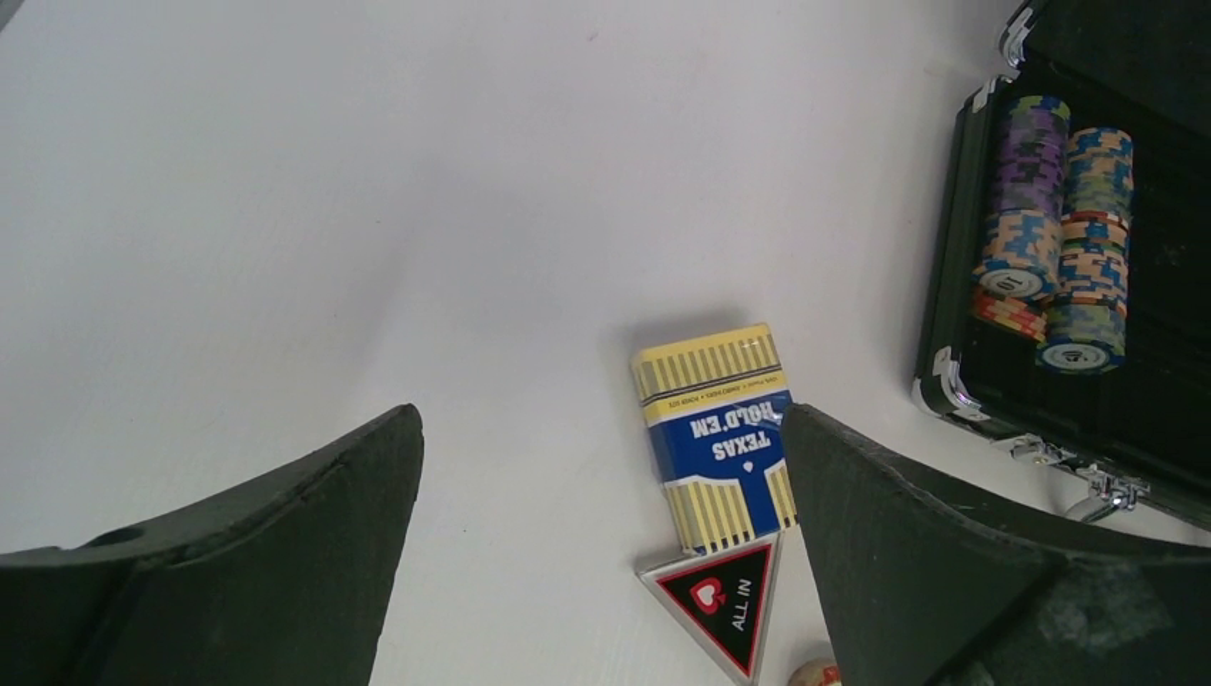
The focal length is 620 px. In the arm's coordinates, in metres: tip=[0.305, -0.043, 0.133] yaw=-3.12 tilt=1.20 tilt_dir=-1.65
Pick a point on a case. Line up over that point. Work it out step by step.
Case: pixel (1116, 56)
Going straight down, the gripper lands at: (535, 472)
Error right in the image ~ 0.327 m
Error up in the image ~ 0.239 m
Image right, in the arm's axes = (cos(yaw), sin(yaw)) = (cos(-3.12), sin(-3.12)) = (-1.000, -0.022)
Image up, in the arm's axes = (-sin(yaw), cos(yaw)) = (0.022, -1.000)
Move = error right * image right + error up * image up = 0.327 * (-1.000, -0.022) + 0.239 * (0.022, -1.000) = (-0.322, -0.246) m
Target = tip + move = (0.305, -0.043) + (-0.322, -0.246) = (-0.017, -0.289) m
Length of the move = sqrt((-0.322)**2 + (-0.246)**2) = 0.405 m
Lined up before the move (within 0.02 m)? 0.405 >= 0.02, so no
